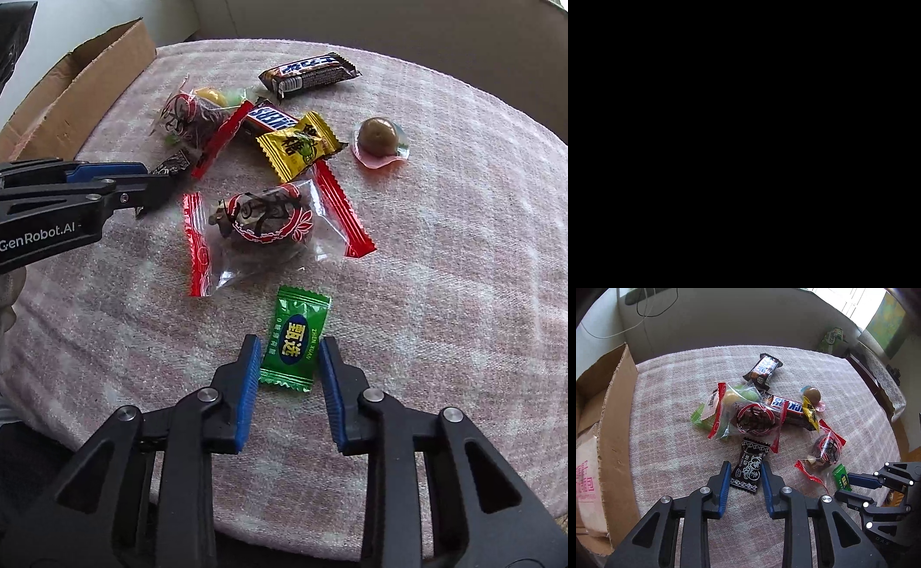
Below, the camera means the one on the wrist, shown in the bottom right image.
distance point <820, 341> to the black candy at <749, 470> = 0.992 meters
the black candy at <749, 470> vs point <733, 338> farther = point <733, 338>
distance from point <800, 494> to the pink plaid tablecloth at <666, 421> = 0.150 meters
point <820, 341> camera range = 0.660 meters
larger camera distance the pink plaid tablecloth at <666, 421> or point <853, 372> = point <853, 372>
